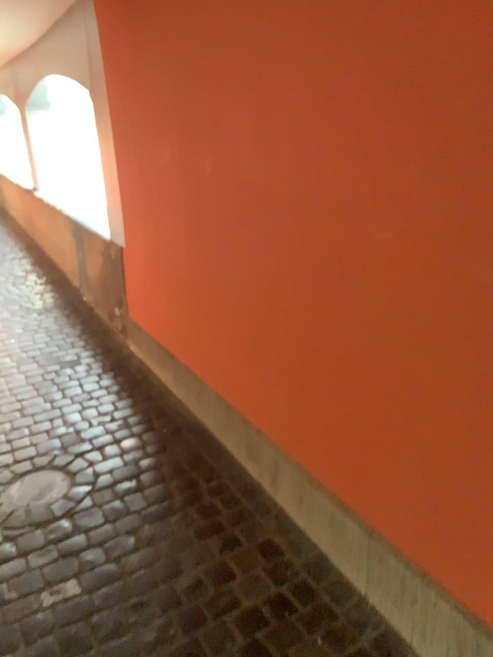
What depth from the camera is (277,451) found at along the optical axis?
2.01m

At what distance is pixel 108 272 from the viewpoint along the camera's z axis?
147 inches

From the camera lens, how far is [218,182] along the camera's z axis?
200 cm

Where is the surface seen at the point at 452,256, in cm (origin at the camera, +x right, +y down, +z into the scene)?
(42, -15, 115)

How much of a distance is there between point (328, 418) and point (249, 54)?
1118 mm

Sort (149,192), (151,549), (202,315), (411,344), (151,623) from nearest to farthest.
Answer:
(411,344) → (151,623) → (151,549) → (202,315) → (149,192)

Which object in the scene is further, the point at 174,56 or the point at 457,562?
the point at 174,56

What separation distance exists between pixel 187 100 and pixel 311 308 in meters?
0.99

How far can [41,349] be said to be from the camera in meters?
3.49

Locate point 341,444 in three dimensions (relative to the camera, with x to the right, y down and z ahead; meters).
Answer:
(0.28, 0.35, 1.65)

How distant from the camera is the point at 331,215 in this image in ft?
4.83

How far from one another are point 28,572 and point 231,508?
715 mm

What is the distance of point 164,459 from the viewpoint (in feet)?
7.71

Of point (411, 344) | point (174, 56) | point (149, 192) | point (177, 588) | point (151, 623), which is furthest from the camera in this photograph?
point (149, 192)

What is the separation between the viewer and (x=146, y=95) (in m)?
2.41

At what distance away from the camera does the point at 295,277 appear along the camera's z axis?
5.54 feet

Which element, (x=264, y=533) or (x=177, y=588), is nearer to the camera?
(x=177, y=588)

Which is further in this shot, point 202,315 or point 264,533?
point 202,315

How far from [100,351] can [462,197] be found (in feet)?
8.91

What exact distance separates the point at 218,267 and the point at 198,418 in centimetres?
83

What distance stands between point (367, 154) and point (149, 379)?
2.05 meters

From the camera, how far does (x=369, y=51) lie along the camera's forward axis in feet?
4.01

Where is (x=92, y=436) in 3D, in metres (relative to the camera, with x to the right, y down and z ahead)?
(-0.71, 0.50, 2.53)
